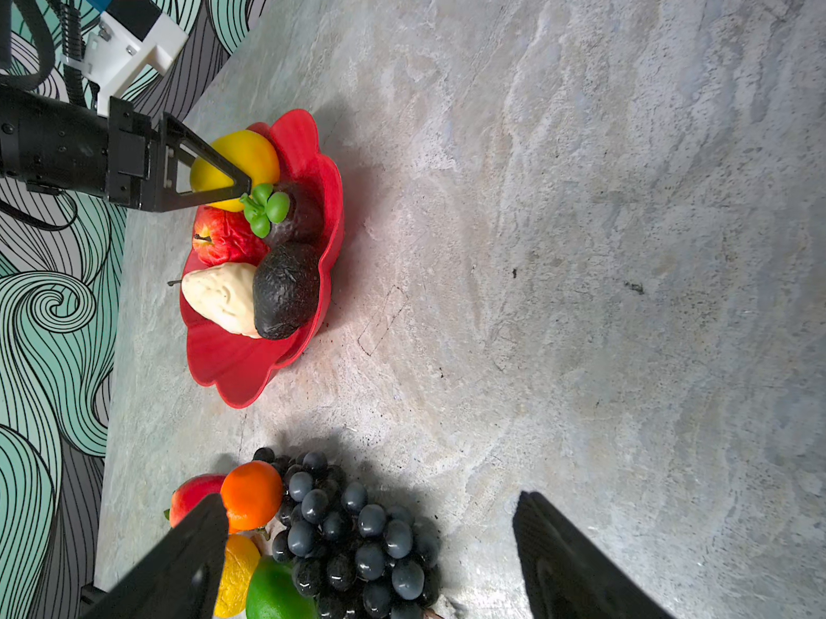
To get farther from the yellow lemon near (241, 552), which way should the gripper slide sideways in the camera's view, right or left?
Right.
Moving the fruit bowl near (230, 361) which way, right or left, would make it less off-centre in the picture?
Right.
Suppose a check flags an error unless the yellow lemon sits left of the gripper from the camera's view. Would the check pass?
Yes.
